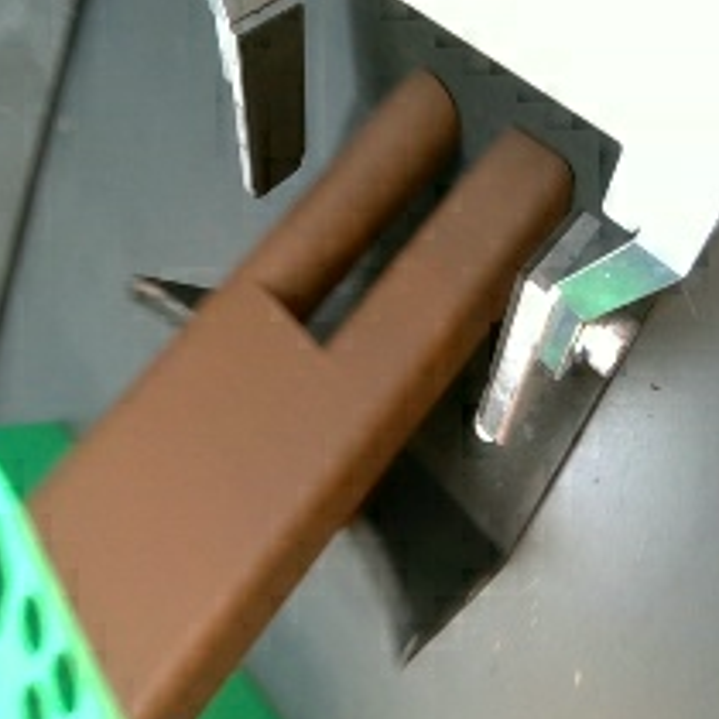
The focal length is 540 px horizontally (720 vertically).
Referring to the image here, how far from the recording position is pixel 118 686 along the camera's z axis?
11.0cm

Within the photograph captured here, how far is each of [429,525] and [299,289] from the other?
6.4cm

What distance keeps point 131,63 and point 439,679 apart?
0.914 feet

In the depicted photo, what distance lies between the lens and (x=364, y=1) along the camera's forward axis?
178mm

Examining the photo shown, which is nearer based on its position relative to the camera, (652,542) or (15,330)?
(652,542)

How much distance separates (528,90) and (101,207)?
0.251 metres

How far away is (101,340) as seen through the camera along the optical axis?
303 mm

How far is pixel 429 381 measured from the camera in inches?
5.27

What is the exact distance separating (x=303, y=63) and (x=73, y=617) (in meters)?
0.125

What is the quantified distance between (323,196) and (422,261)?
1.39 inches

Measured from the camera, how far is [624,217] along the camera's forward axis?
0.313 ft

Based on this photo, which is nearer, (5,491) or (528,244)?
(528,244)

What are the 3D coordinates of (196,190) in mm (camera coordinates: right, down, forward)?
(-80, -63, 263)

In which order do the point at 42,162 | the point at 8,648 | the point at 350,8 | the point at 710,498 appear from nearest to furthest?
the point at 710,498 < the point at 350,8 < the point at 8,648 < the point at 42,162

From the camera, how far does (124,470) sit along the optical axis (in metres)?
0.130

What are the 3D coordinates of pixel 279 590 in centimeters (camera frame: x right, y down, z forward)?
(-1.9, 4.0, 12.2)

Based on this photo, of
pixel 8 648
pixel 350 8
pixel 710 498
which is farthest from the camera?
pixel 8 648

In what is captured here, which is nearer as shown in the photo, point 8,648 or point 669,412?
point 669,412

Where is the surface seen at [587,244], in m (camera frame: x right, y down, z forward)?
(0.044, -0.017, 0.105)

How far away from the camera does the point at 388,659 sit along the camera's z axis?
7.97 inches

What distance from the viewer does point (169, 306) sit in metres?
0.170

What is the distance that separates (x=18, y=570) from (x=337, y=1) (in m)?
0.246

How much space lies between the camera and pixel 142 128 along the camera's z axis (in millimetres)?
287
